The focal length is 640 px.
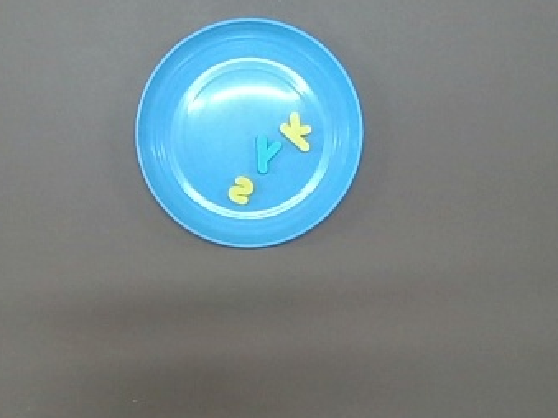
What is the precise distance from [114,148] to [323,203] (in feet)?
0.636

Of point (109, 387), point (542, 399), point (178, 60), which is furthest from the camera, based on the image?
point (542, 399)

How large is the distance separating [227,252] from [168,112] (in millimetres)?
137

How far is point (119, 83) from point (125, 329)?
0.744 ft

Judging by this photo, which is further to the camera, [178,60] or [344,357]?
[344,357]

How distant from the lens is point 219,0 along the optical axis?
56.5 centimetres

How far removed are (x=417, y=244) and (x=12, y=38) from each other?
1.347 feet

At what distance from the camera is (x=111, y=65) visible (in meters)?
0.561

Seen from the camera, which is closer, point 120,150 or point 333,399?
point 120,150

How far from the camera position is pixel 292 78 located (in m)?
0.569

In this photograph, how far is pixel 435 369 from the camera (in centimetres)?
61.3

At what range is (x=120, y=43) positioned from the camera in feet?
1.838

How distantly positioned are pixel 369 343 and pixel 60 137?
343 mm

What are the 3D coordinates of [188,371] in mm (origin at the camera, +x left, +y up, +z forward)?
(86, -153, 592)

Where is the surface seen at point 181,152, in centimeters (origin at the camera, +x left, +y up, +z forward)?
(8.7, 5.1, 56.6)

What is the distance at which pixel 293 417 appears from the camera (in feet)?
1.984

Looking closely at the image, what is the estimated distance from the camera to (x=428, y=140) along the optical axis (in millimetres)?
593

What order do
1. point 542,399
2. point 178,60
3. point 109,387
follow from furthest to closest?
point 542,399 → point 109,387 → point 178,60

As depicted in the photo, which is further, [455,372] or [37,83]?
[455,372]

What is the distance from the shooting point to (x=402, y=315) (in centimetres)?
60.6

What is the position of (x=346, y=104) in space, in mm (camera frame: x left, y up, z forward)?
(-57, 90, 564)

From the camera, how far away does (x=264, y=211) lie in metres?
0.578

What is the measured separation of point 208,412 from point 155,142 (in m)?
0.259
